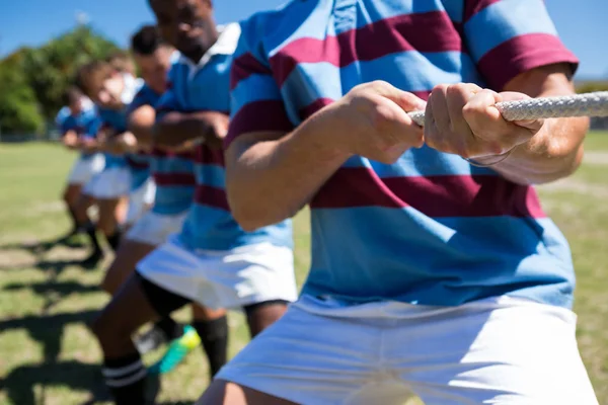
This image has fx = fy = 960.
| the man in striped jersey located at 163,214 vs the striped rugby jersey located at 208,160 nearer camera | striped rugby jersey |
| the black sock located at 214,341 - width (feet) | 0.3 |
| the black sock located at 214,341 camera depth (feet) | 10.8 |
